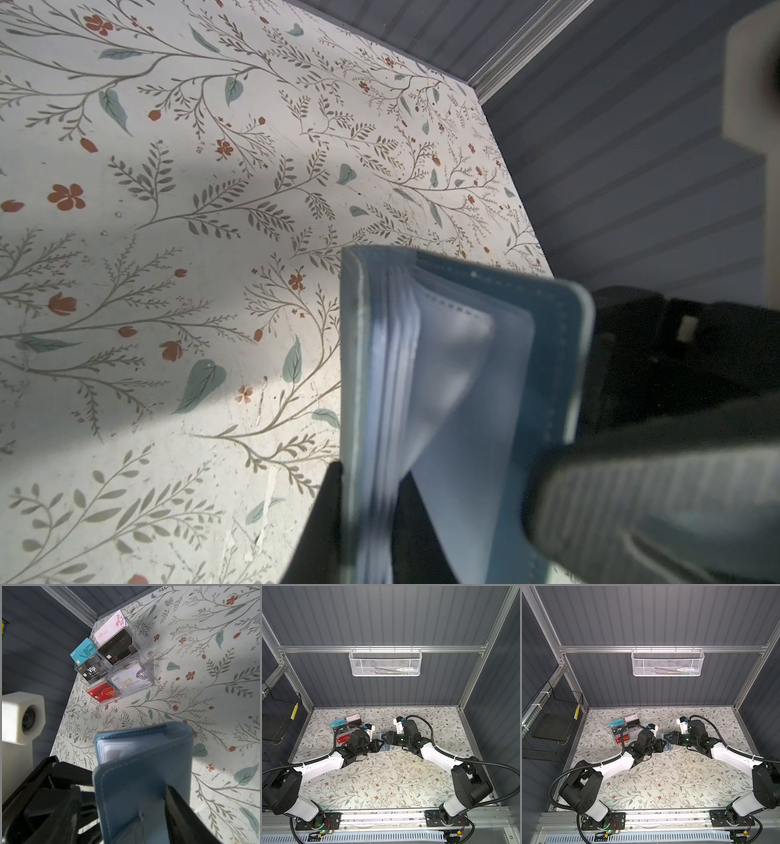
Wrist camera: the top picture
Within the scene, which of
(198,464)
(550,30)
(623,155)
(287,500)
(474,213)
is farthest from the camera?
(550,30)

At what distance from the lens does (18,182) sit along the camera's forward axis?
16.2 cm

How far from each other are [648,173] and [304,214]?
0.532m

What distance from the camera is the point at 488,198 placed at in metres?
0.522

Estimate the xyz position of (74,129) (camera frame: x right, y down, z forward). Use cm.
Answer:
(-19.4, -9.4, 18.7)

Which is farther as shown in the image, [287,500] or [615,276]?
[615,276]

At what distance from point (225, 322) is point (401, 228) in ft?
0.697

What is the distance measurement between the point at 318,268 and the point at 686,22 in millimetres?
600

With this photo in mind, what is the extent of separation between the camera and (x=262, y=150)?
10.77 inches

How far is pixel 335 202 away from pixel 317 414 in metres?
0.179

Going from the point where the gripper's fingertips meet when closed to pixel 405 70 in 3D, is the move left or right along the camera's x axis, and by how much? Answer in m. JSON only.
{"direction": "right", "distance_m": 0.029}

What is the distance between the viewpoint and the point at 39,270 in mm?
158

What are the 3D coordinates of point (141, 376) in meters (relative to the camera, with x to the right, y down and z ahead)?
(-0.139, 0.044, 0.172)

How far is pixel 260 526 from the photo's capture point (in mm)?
188

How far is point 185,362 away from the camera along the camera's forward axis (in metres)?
0.188

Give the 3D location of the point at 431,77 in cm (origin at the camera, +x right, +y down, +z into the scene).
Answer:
(6.4, -31.8, 52.9)

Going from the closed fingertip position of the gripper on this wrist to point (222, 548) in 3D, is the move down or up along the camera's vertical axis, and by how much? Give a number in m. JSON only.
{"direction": "down", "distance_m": 0.080}

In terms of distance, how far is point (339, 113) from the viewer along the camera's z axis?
357mm

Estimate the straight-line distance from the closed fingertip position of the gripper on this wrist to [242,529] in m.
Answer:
0.140

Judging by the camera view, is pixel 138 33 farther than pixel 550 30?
No

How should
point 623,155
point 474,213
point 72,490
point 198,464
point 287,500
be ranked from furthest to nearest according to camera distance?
1. point 623,155
2. point 474,213
3. point 287,500
4. point 198,464
5. point 72,490

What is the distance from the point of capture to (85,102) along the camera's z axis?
0.195 m

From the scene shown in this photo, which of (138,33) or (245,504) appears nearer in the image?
(245,504)

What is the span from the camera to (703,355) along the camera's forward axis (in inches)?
4.32

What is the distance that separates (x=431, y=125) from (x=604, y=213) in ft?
1.054

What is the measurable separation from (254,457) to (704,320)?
0.220 m

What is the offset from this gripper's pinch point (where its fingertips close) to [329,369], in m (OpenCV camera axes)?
(-0.040, 0.005, 0.155)
